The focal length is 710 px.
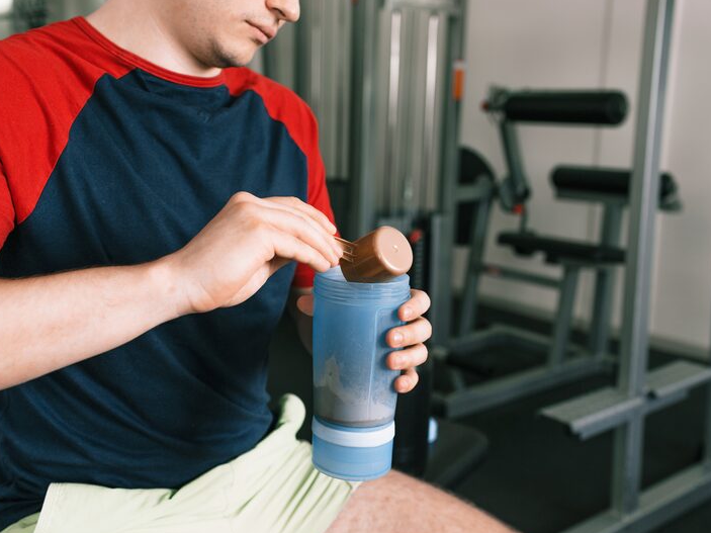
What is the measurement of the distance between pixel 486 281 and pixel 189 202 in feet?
12.2

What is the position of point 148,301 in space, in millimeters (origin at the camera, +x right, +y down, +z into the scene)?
(-190, 33, 654)

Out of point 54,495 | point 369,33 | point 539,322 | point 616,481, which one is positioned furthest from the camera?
point 539,322

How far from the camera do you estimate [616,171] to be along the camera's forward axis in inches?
118

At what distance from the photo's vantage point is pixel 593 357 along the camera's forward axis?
338 centimetres

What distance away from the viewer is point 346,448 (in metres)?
0.72

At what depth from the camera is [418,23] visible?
124 inches

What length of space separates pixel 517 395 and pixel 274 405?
1.97m

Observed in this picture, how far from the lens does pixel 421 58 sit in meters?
3.63

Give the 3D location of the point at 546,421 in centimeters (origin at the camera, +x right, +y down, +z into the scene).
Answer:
(77, 62, 282)

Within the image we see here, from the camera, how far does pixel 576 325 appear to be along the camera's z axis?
4083mm

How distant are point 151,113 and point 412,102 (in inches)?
89.0

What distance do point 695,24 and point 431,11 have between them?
4.80 feet

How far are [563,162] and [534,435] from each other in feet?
5.96

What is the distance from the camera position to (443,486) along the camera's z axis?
4.38 ft

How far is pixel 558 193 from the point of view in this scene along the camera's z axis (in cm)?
324

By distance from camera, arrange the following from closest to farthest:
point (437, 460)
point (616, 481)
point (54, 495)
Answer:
point (54, 495) → point (437, 460) → point (616, 481)

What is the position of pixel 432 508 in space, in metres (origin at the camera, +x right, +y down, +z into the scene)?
(0.11, 0.35, 1.01)

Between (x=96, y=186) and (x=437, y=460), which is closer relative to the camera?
(x=96, y=186)

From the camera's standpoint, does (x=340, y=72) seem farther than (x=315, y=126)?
Yes

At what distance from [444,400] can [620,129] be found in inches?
72.5

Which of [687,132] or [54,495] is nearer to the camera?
[54,495]

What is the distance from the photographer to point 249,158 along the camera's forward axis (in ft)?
3.29
